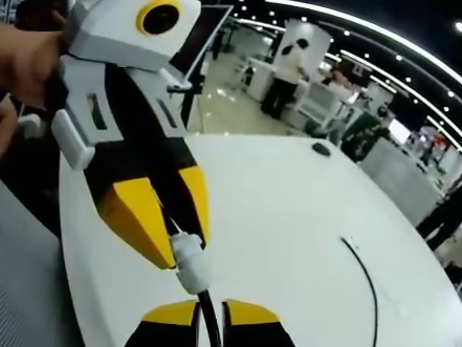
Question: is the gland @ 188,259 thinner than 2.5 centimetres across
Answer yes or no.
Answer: Yes

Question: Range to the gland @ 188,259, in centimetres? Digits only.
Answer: 10.4

